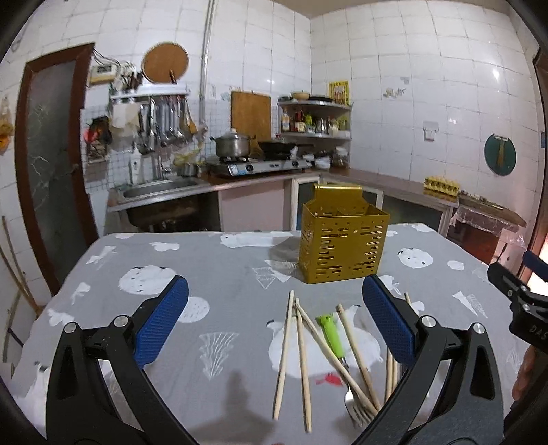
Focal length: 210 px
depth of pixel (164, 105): 119.7 cm
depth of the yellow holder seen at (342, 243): 35.1 cm
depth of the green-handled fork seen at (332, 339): 24.4 cm
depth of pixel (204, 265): 40.6 cm
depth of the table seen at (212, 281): 36.2 cm
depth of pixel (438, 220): 106.0 cm
